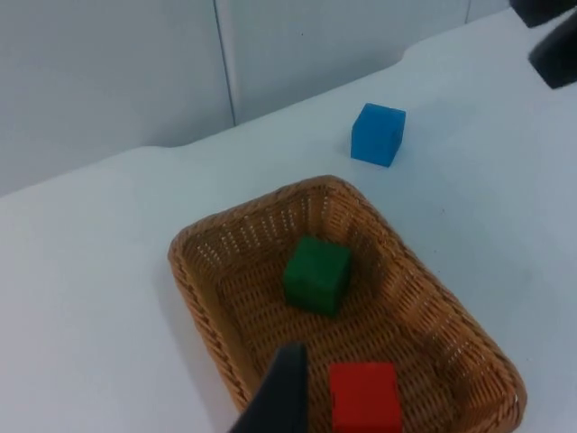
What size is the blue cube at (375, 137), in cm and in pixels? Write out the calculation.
True size ≈ 6.8 cm
Edge pixels: (370, 163), (383, 105)
Size in pixels = √((383 − 370)² + (163 − 105)²) = 59 px
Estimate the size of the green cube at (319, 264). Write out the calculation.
True size ≈ 6.7 cm
Edge pixels: (307, 310), (326, 240)
Size in pixels = √((326 − 307)² + (310 − 240)²) = 73 px
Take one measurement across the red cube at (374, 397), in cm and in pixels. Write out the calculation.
True size ≈ 4.9 cm
Edge pixels: (331, 397), (398, 397)
Size in pixels = 398 − 331 = 67 px
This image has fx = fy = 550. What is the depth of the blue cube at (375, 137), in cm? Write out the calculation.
Distance = focal length × true size ÷ size in pixels = 550 × 6.8 ÷ 59 = 63.4 cm
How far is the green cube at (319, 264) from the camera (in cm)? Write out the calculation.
Distance = focal length × true size ÷ size in pixels = 550 × 6.7 ÷ 73 = 50.5 cm
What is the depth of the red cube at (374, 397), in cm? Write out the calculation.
Distance = focal length × true size ÷ size in pixels = 550 × 4.9 ÷ 67 = 40.2 cm
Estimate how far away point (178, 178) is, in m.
0.661
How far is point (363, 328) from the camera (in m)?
0.504
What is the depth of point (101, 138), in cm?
66.5
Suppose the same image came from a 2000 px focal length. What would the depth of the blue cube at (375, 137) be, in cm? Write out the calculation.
Distance = focal length × true size ÷ size in pixels = 2000 × 6.8 ÷ 59 = 230.5 cm
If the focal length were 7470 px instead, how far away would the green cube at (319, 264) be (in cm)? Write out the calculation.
Distance = focal length × true size ÷ size in pixels = 7470 × 6.7 ÷ 73 = 685.6 cm
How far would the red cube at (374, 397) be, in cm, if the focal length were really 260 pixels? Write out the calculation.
Distance = focal length × true size ÷ size in pixels = 260 × 4.9 ÷ 67 = 19.0 cm
